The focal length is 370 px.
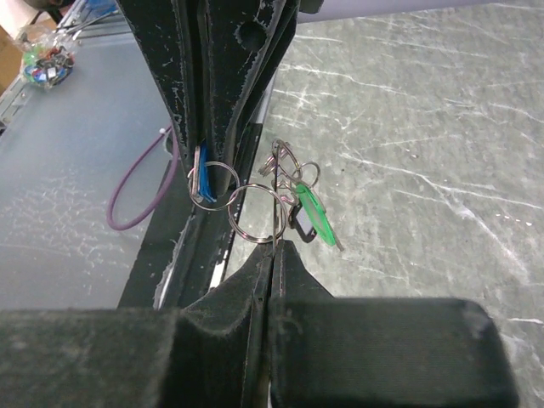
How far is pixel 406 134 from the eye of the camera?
46.7 centimetres

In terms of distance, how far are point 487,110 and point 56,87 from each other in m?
0.759

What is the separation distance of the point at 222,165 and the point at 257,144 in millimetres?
390

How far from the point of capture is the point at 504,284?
0.342 meters

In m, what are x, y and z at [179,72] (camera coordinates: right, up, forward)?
(-0.027, 0.039, 0.110)

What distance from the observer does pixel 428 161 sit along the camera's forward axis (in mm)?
437

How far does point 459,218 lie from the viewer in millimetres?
390

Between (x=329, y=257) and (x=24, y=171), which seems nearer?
(x=329, y=257)

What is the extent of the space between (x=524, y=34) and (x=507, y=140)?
20.8 cm

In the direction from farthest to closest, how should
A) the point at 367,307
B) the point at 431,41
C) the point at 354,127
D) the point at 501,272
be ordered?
the point at 431,41 → the point at 354,127 → the point at 501,272 → the point at 367,307

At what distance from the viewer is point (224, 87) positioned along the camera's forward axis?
4.38 inches

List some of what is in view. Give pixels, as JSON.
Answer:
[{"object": "green tag", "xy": [314, 210]}, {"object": "small silver split ring", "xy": [254, 212]}]

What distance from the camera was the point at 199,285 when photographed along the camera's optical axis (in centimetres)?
42.7

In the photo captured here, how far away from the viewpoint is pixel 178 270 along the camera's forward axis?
17.38 inches

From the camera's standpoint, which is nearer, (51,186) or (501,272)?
(501,272)

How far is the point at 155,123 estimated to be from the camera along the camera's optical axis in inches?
23.55

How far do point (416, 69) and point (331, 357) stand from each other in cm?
57.5

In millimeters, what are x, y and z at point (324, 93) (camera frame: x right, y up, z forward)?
(78, 164, 544)
